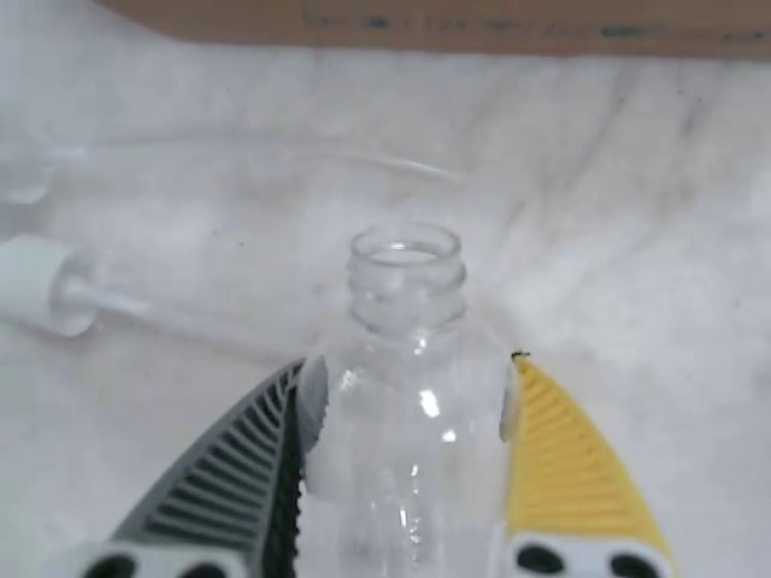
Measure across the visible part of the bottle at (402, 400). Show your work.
Real size ≈ 5.0 cm
Edge pixels: (298, 400), (510, 402)
Apparent size = sqrt((510 - 298)^2 + (402 - 400)^2) = 212 px
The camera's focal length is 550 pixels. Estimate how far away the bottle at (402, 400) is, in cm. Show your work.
Distance = focal length * real size / apparent size = 550 * 5.0 / 212 = 13.0 cm
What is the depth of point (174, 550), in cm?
8.8
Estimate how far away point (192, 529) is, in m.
0.095
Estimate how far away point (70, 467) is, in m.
0.157
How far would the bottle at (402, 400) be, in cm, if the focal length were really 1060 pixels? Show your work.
Distance = focal length * real size / apparent size = 1060 * 5.0 / 212 = 25.0 cm
